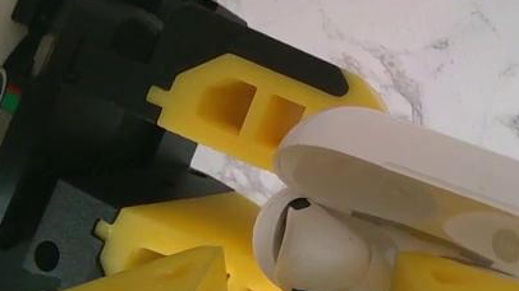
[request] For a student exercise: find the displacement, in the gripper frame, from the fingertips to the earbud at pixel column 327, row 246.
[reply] 0.2 cm to the right / 0.4 cm up / 0.0 cm back
